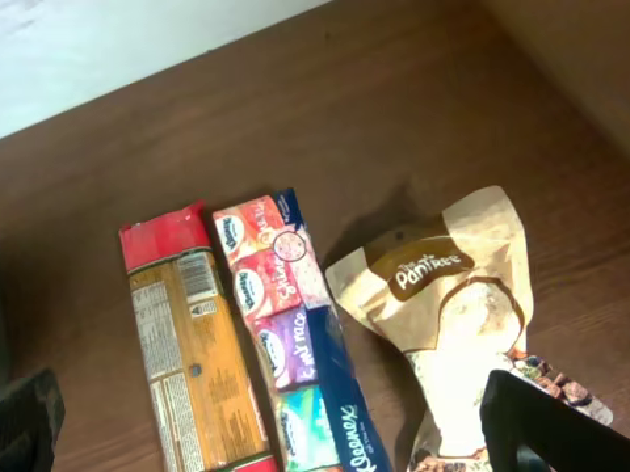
Which is at less depth: pixel [377, 366] or pixel [263, 29]?
Options: pixel [263, 29] | pixel [377, 366]
pixel [377, 366]
Camera-to-pixel [570, 300] range?
Options: 37.1 centimeters | 21.3 centimeters | 12.2 centimeters
37.1 centimeters
Pixel [57, 85] or pixel [189, 396]: which one is nearer the camera?
Options: pixel [57, 85] | pixel [189, 396]
pixel [189, 396]
